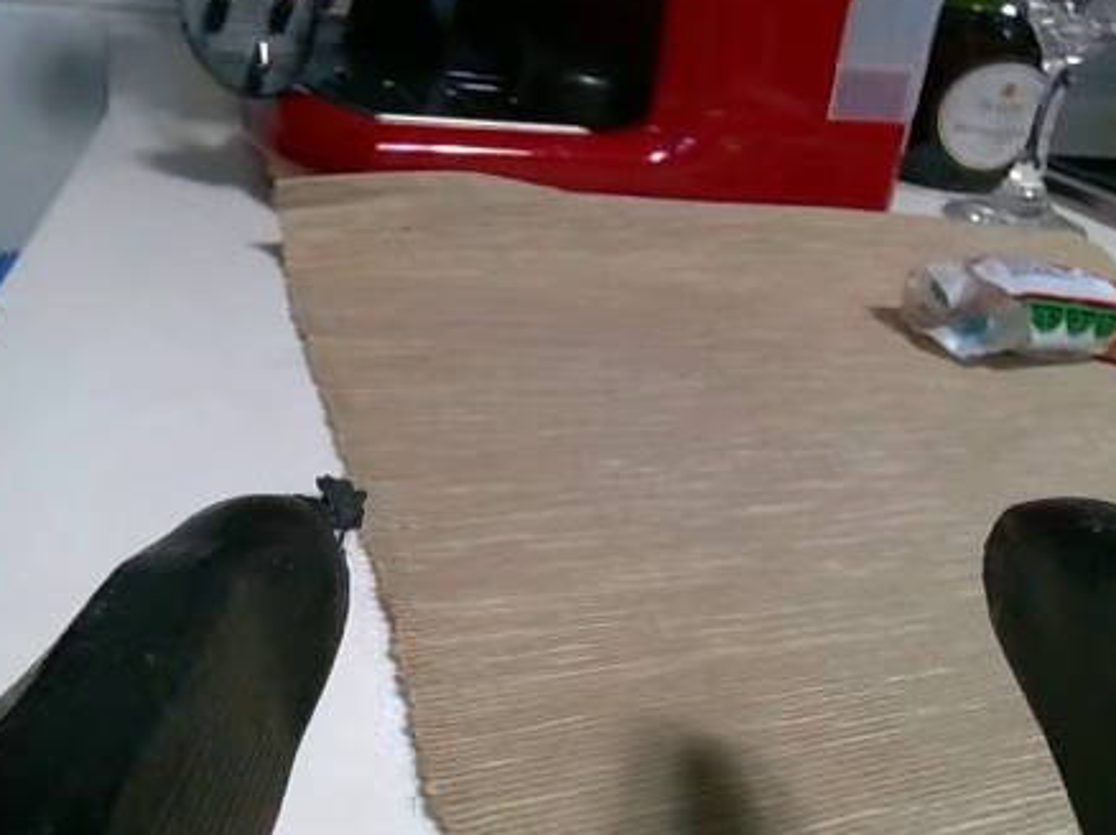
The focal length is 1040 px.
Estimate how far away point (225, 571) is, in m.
0.077
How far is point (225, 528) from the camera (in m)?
0.084
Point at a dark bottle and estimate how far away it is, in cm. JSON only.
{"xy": [982, 85], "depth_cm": 51.7}
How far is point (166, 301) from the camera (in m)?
0.293
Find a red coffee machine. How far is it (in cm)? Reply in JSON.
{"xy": [656, 42], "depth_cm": 37.3}
